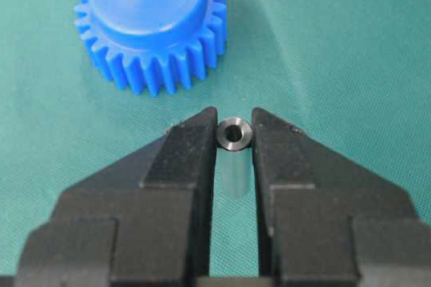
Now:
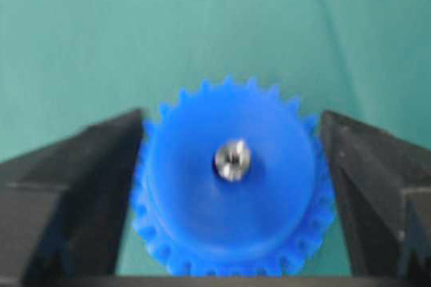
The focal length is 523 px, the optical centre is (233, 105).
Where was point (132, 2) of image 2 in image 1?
out of view
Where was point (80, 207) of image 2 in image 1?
on the gripper
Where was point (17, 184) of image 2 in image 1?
on the gripper
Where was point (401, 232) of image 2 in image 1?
on the gripper
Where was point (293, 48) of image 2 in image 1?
out of view
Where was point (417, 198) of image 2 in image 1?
on the gripper
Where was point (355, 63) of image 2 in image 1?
out of view
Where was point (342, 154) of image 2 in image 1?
on the gripper
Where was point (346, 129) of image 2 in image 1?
on the gripper
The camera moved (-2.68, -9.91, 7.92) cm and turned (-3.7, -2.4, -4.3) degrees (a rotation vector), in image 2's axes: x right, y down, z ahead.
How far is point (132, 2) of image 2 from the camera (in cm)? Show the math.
Match in image 1: out of view, so can't triangulate
Depth by eye ~ 25.6 cm
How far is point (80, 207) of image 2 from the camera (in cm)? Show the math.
Match in image 1: it moves with the camera, so can't triangulate
Depth by eye ~ 10.3 cm
